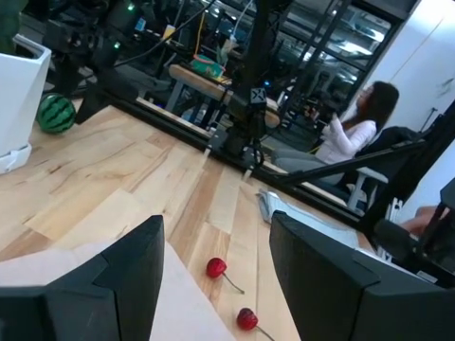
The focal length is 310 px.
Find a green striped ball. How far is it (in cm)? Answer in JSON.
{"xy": [56, 113], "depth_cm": 47.3}
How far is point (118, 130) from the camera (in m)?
0.628
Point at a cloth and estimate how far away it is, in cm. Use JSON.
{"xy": [271, 204], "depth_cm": 58.4}
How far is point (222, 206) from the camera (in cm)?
52.8
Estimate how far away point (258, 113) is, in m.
0.666
